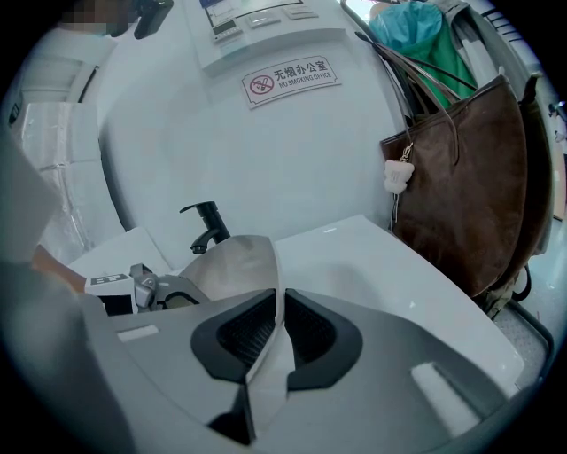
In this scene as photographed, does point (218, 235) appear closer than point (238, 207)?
Yes

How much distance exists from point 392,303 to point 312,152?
348mm

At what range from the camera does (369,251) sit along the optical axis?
0.225m

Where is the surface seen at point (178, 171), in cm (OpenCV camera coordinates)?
(-32.7, -15.9, 34.1)

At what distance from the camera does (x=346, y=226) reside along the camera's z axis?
0.321 metres

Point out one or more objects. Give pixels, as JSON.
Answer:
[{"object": "no-smoking sign", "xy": [291, 79]}, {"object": "brown bag", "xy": [461, 187]}]

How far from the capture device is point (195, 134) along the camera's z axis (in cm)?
30.8

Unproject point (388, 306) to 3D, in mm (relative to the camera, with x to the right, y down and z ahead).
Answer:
(133, 106, 128)

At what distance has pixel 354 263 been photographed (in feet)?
0.710

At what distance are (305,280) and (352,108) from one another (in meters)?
0.438

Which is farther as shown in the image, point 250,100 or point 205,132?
point 205,132

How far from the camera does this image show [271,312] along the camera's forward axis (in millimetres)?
98

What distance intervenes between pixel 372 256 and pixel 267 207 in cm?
27.5

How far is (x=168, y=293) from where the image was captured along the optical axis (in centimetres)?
14.9

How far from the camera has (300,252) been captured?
0.303m

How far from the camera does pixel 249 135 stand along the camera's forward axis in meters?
0.310

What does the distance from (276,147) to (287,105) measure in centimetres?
11.8

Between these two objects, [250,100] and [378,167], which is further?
[378,167]
